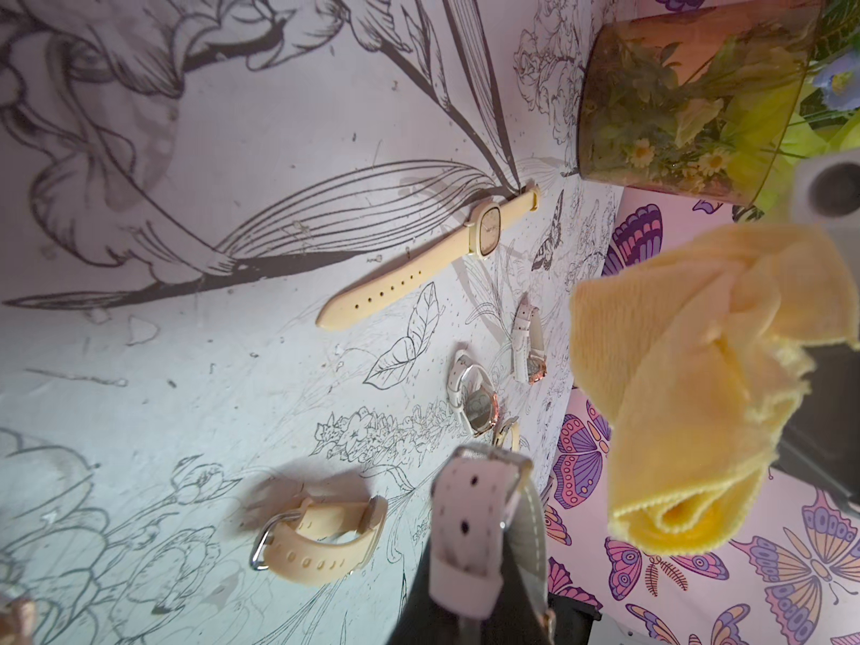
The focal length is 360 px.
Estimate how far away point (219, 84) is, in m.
0.099
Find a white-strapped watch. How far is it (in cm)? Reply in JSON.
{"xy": [528, 337], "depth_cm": 33.9}
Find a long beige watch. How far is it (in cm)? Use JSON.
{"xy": [352, 305], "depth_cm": 15.7}
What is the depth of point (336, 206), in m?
0.141
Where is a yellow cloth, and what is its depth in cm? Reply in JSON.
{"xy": [693, 332], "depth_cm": 12.4}
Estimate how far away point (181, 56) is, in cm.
9.1
